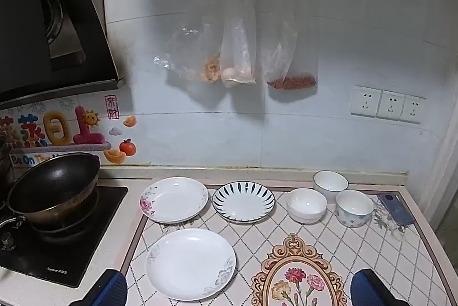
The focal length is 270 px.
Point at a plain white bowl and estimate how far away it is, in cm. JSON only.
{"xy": [306, 205], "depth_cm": 76.3}
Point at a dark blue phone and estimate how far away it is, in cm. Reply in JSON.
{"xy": [395, 209], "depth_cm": 78.3}
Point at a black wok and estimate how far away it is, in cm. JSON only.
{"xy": [56, 189], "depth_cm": 74.3}
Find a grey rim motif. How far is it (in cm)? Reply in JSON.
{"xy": [225, 273], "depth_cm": 60.4}
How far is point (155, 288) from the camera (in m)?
0.558
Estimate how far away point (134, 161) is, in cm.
89.4
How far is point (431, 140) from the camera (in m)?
0.782
